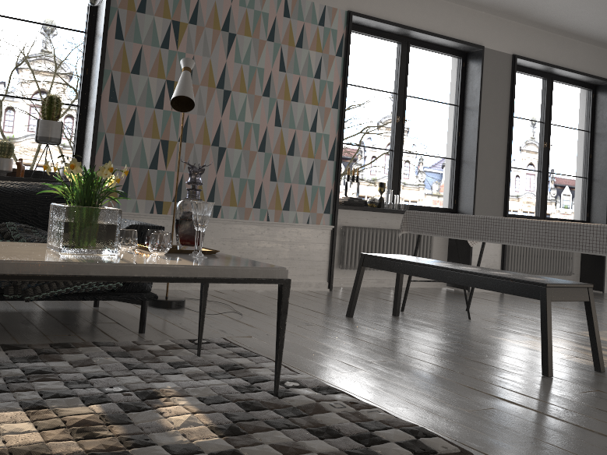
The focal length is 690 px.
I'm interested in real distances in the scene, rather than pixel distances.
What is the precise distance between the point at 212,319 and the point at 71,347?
51.1 inches

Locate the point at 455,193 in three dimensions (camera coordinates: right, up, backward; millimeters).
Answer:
(1641, 373, -7557)

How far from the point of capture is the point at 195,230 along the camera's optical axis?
291cm

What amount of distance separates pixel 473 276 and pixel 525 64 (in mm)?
4677

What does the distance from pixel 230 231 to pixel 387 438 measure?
3693 mm

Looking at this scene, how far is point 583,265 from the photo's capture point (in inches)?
351

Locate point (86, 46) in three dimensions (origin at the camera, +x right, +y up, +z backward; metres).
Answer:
(-1.71, 1.42, -5.24)

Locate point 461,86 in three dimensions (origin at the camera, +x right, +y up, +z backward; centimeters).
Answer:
(173, 154, -752)

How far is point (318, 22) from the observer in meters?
6.20

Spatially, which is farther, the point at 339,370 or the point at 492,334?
the point at 492,334

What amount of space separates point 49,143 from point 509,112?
4992mm

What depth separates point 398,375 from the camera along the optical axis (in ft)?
10.9

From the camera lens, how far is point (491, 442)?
8.08ft

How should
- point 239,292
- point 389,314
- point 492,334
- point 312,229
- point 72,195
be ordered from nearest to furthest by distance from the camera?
point 72,195 < point 492,334 < point 389,314 < point 239,292 < point 312,229

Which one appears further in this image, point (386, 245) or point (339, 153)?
point (386, 245)

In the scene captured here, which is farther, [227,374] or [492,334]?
[492,334]

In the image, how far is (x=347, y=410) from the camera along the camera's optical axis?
8.50 feet

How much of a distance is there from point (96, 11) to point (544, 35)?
205 inches

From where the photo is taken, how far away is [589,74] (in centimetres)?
838

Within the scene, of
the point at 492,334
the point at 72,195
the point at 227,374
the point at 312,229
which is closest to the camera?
the point at 72,195

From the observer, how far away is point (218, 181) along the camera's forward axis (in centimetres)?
576

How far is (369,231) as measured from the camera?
6926mm

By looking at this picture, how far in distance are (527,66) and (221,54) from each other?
407cm
